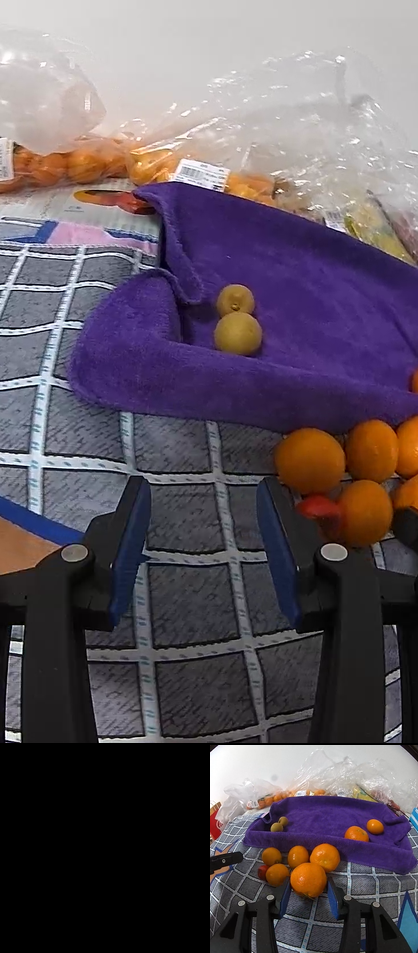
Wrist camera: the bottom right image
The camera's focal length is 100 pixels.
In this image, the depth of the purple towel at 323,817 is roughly 9.6 inches.
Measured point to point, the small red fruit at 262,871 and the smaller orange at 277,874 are 1.1 inches apart.
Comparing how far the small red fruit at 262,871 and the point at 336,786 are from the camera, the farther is the point at 336,786.
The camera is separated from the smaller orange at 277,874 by 4.6 inches.
